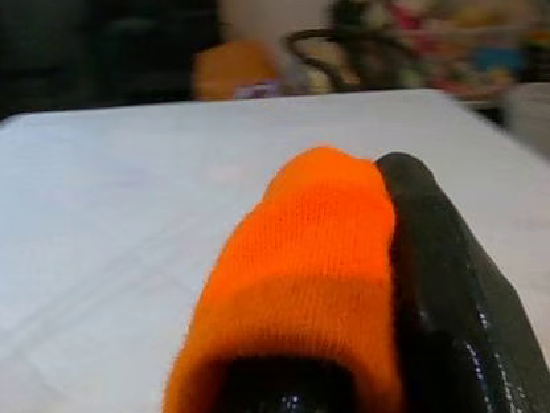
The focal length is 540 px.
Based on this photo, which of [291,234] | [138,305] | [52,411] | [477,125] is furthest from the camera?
[477,125]

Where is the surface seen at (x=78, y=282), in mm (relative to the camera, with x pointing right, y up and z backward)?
(-140, -54, -405)

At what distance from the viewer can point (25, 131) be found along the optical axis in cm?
87.4

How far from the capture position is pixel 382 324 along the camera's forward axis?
0.06m

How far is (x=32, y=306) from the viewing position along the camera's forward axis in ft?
1.25

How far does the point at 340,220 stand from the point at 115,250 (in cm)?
40.6

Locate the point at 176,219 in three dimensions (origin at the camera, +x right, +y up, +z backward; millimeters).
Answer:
(-88, -10, -497)

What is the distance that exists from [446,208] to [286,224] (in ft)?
0.08

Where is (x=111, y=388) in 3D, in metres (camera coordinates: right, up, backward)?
(-0.086, -0.096, -0.304)

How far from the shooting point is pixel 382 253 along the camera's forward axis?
65mm

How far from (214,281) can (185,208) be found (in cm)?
45.7

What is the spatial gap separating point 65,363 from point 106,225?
0.19 metres

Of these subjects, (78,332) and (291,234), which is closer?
(291,234)

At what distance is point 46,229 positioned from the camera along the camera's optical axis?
0.49 meters

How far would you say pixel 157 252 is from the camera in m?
0.44

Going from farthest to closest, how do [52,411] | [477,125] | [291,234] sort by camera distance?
[477,125], [52,411], [291,234]

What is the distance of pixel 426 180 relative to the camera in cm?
8.2

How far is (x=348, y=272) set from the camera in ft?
0.20

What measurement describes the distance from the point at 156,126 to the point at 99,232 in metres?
0.41

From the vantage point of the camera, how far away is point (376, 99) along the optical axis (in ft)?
3.00

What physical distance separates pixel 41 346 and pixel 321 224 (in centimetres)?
32.2

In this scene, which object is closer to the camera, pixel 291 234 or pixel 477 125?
pixel 291 234
